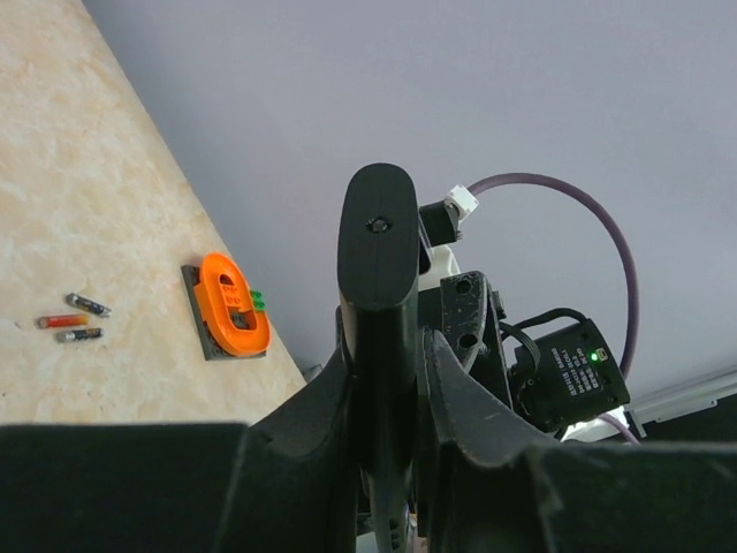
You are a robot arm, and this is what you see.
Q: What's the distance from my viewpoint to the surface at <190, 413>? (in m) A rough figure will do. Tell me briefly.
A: Looking through the camera, the surface at <190, 413> is about 0.56 m away.
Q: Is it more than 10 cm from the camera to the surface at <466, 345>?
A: yes
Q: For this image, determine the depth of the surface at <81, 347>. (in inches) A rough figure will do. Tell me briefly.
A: From the viewpoint of this photo, the surface at <81, 347> is 18 in away.
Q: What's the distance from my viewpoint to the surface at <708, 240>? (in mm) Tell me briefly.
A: The estimated depth of the surface at <708, 240> from the camera is 739 mm.
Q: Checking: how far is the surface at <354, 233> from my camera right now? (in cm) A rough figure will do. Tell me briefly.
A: The surface at <354, 233> sits 9 cm from the camera.
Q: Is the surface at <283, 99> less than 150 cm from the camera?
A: yes
